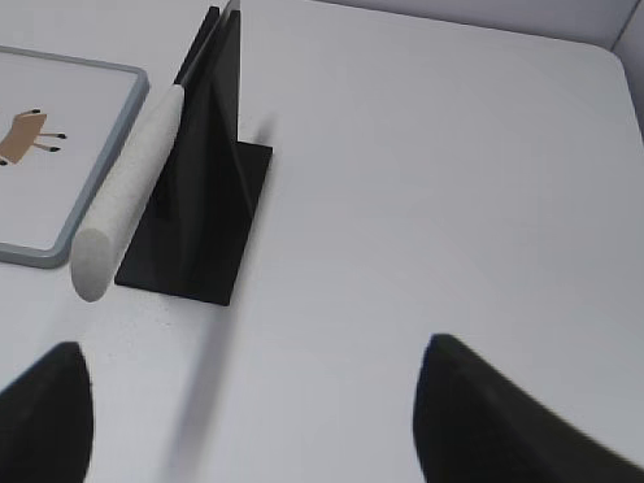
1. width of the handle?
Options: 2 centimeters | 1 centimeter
2 centimeters
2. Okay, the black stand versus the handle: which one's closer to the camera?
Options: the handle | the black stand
the handle
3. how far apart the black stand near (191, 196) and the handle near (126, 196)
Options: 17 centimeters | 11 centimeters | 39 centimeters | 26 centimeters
11 centimeters
